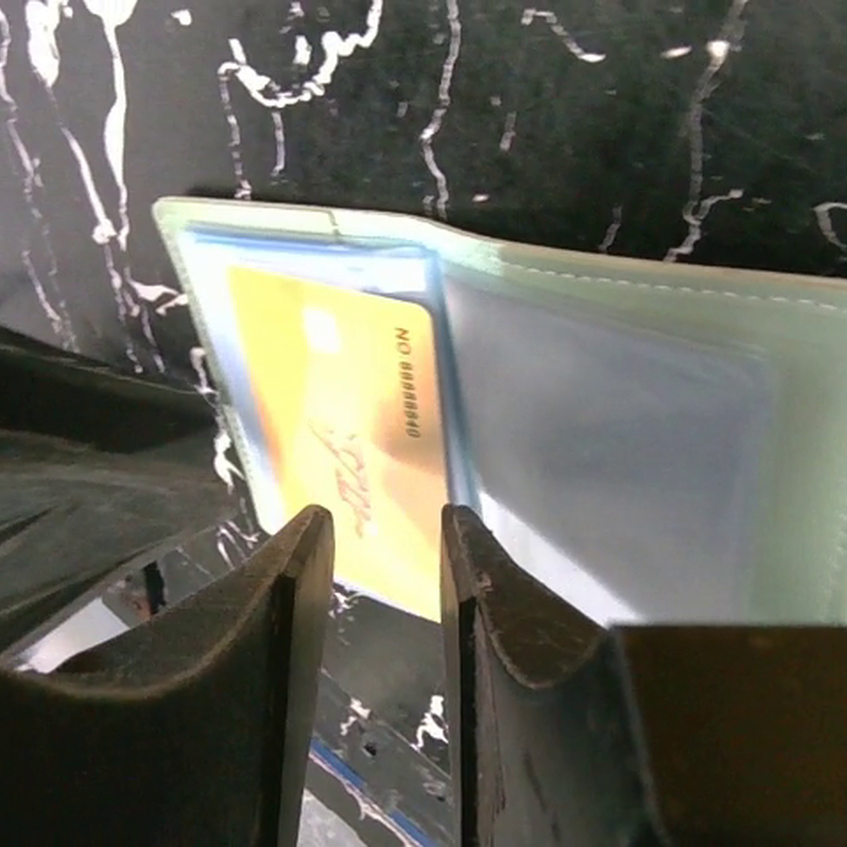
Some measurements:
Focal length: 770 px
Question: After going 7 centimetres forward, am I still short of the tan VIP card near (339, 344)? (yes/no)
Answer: no

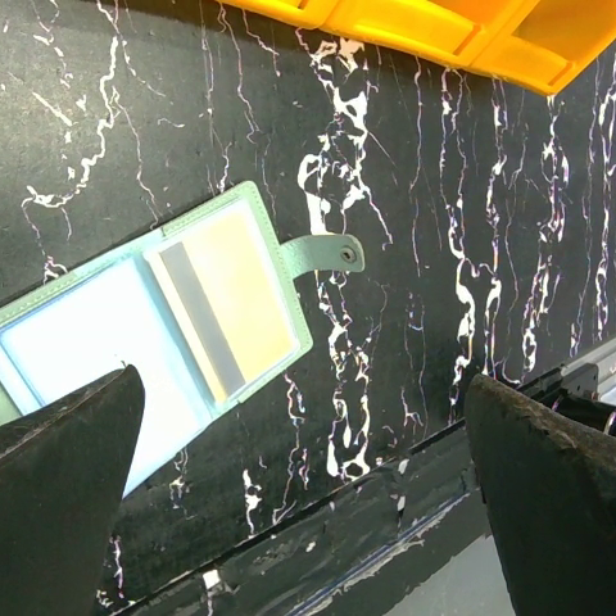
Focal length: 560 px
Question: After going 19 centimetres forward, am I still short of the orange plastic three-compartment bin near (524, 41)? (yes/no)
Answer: yes

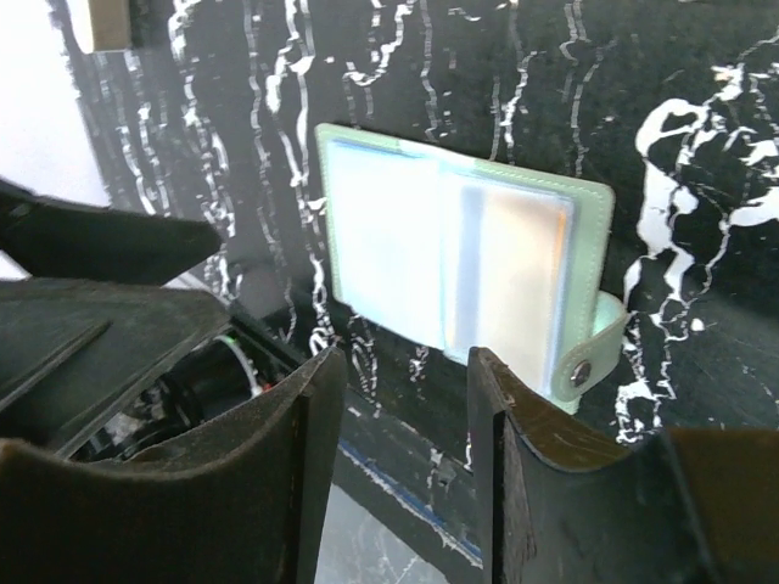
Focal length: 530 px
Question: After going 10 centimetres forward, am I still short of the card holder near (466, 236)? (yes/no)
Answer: no

